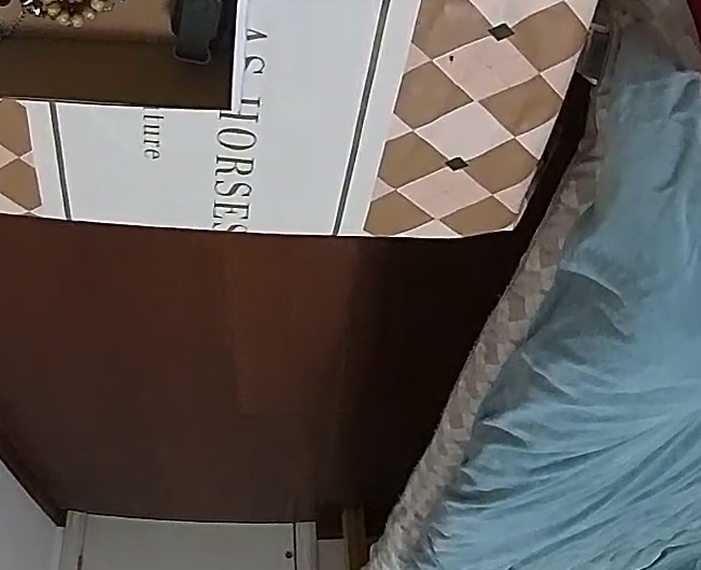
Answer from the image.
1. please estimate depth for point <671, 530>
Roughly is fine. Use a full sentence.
The distance between the lens and point <671, 530> is 49 inches.
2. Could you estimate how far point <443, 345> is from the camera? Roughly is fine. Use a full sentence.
The distance between the lens and point <443, 345> is 60 inches.
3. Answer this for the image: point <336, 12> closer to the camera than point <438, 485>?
Yes
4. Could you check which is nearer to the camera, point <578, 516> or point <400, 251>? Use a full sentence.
Between point <578, 516> and point <400, 251>, the one that comes first in depth is point <578, 516>.
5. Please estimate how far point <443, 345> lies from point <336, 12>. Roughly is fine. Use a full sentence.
The distance from point <443, 345> to point <336, 12> is 47 inches.
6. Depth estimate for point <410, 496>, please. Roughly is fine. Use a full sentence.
Point <410, 496> is at a depth of 47 inches.
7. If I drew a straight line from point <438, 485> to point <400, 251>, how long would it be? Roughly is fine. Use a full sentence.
The segment joining point <438, 485> and point <400, 251> has a length of 18 inches.
